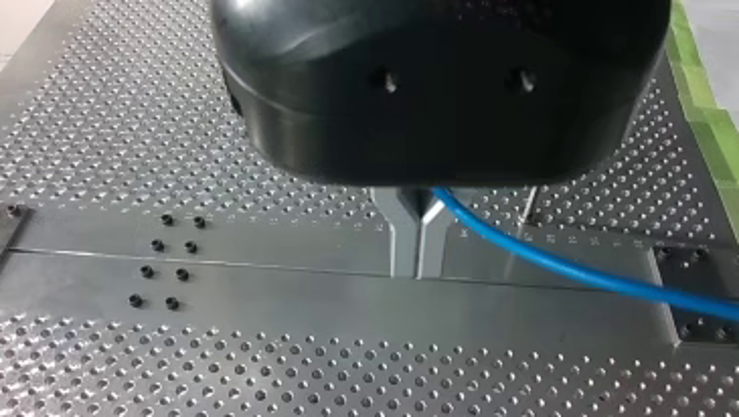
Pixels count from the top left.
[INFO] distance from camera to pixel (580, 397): 46.8 centimetres
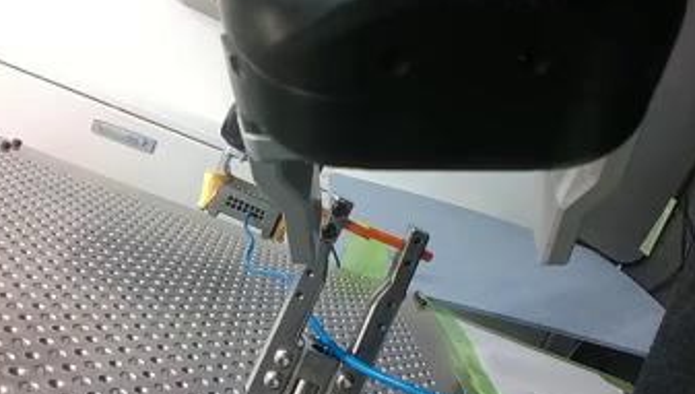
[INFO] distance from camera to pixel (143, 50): 131.1 centimetres
